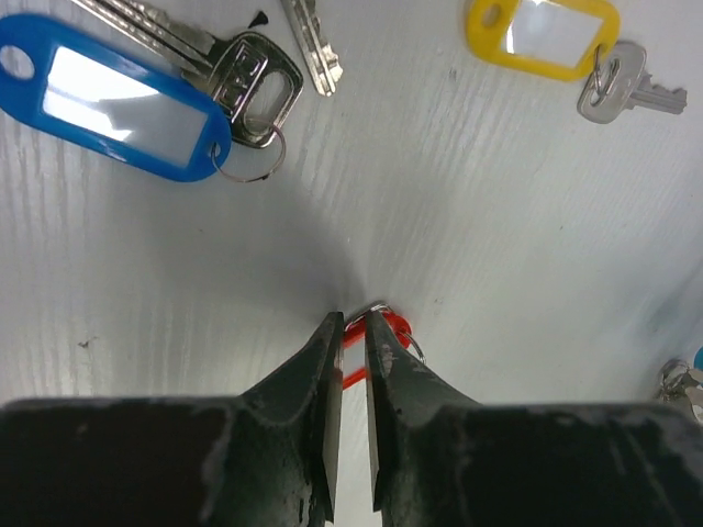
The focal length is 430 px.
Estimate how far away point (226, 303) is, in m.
0.13
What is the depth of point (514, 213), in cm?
15.6
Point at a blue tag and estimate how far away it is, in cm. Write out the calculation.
Location: (96, 98)
Edges: (90, 147), (126, 55)
Size in pixels = sqrt((126 - 90)^2 + (147 - 55)^2) = 99 px
Actual size ≈ 2.2 cm
Depth = focal length * actual size / size in pixels = 430 * 2.2 / 99 = 9.6 cm
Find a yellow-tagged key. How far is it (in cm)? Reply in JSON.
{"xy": [543, 37], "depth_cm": 12.1}
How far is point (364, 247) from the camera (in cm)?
13.9
